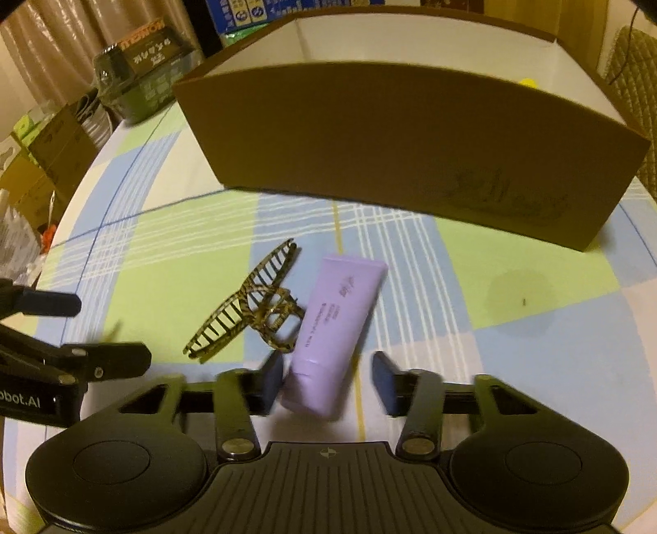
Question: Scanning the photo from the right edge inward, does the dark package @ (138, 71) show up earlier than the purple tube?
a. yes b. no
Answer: b

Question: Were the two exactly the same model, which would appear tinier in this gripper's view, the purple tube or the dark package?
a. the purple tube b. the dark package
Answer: b

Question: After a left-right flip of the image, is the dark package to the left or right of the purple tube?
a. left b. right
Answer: b

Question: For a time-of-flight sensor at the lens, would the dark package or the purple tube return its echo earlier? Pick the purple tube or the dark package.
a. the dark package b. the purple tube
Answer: b

